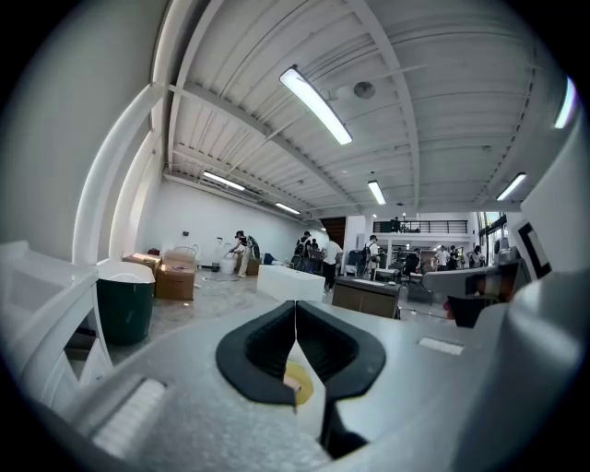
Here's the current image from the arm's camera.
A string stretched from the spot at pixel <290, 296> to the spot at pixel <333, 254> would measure 1.7 m.
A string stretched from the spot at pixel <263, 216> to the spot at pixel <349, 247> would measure 3.3 m.
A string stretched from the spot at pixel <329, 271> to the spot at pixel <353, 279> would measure 2.0 m.
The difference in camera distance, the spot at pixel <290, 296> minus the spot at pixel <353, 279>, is 0.7 m.
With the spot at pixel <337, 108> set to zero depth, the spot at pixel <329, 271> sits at 2.3 m.
